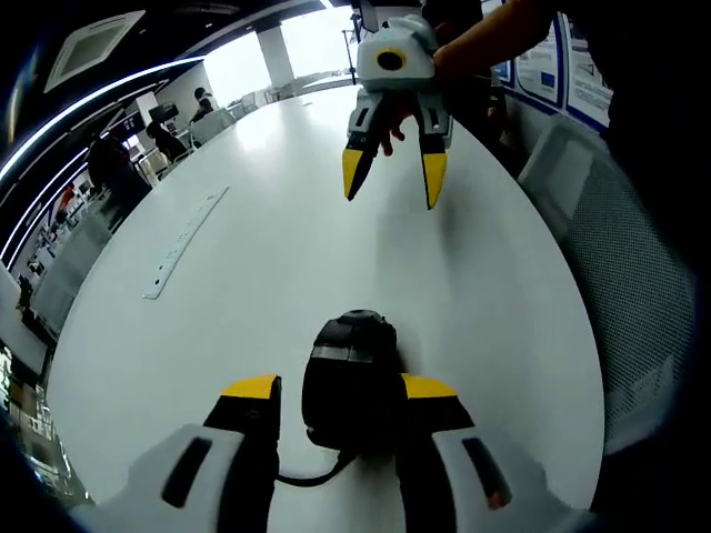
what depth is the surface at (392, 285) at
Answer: roughly 225 mm
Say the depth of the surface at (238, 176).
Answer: roughly 487 mm
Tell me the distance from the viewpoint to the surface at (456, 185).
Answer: roughly 318 mm
